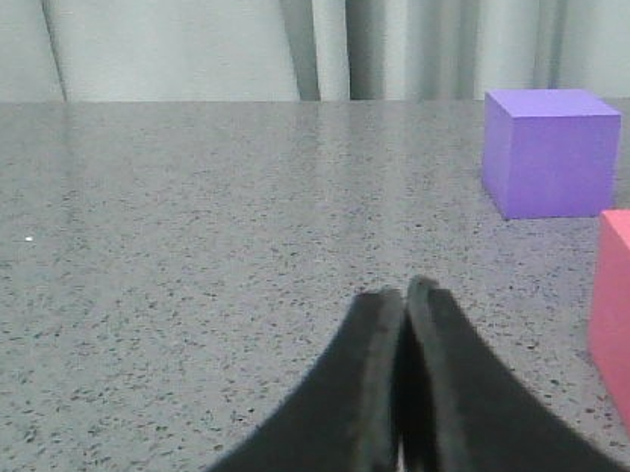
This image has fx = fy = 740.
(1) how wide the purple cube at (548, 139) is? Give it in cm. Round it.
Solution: 8
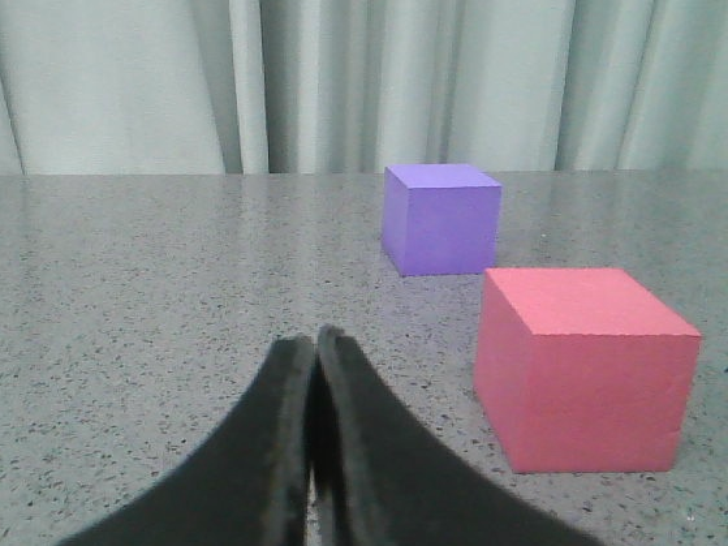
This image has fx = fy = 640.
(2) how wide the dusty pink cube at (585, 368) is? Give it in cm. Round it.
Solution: 9
